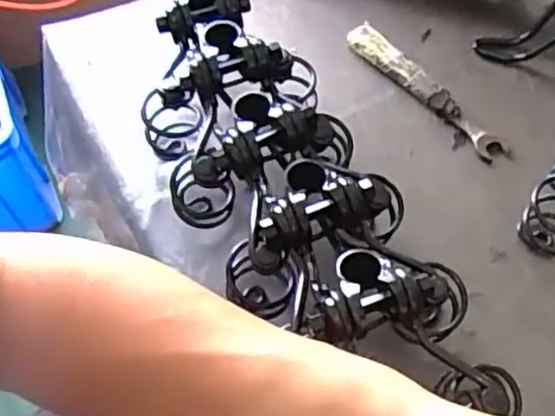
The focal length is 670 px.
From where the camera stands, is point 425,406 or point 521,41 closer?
point 425,406

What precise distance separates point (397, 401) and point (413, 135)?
283 millimetres

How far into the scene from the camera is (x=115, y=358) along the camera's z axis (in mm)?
303

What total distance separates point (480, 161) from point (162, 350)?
12.20 inches

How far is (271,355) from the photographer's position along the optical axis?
31.2 cm

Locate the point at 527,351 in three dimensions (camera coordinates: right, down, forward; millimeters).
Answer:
(165, 95, 431)

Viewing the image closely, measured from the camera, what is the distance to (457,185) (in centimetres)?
50.8

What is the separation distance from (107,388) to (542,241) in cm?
30.9

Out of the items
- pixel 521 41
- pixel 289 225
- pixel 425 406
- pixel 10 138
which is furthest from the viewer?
pixel 10 138

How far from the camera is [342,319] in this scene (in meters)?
0.357

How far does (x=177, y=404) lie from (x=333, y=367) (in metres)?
0.074

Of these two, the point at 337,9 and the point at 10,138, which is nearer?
the point at 337,9

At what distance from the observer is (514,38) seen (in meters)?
0.567

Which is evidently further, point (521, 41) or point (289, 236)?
point (521, 41)

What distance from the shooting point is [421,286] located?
1.212 feet

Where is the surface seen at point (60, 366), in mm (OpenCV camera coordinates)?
(-97, 71, 302)

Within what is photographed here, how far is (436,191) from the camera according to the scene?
508 millimetres

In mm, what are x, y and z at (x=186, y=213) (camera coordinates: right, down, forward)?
(-63, 4, 474)

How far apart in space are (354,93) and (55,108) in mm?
254

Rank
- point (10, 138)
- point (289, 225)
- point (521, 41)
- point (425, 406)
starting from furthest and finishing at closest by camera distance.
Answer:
point (10, 138) → point (521, 41) → point (289, 225) → point (425, 406)

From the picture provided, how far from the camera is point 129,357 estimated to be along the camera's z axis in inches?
11.96

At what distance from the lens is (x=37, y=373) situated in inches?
12.04

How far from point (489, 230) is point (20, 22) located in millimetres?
1123
